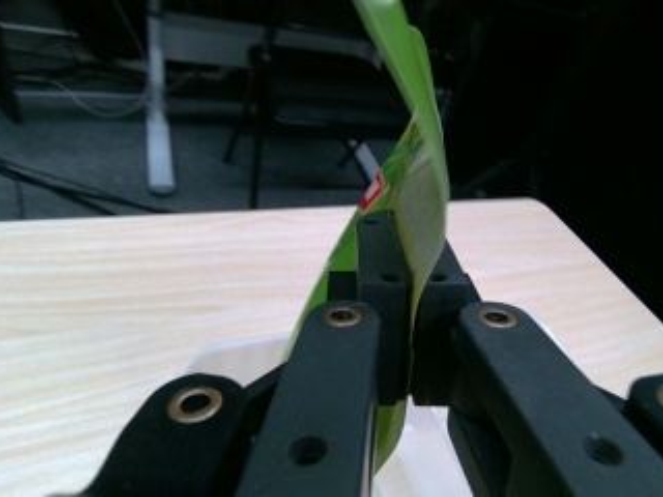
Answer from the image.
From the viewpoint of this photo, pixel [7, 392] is 0.287 metres away.
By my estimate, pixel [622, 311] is 0.469 metres from the camera.
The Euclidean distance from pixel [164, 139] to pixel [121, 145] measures 0.141 metres.
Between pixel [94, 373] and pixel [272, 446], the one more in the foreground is pixel [272, 446].
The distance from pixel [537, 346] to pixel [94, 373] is 0.310 metres.
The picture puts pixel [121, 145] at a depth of 1.561 metres.
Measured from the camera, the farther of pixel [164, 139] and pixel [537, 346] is pixel [164, 139].
